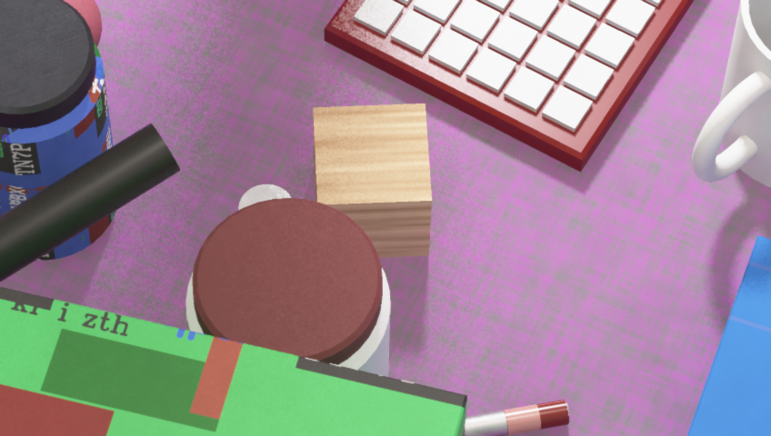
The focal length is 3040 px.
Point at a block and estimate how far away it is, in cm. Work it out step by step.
Position in the image: (376, 173)
Opposite edges: (314, 183), (429, 179)
Size in the image = sqrt((429 - 314)^2 + (183 - 179)^2) = 115 px
Actual size: about 4.8 cm
Distance = focal length * actual size / size in the image = 3040 * 4.8 / 115 = 126.9 cm
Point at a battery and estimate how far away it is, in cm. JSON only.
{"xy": [518, 420], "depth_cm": 124.5}
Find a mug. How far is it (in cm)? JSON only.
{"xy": [742, 104], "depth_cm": 124.2}
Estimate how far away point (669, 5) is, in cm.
134.2
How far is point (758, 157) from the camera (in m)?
1.299
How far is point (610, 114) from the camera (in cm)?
131.6
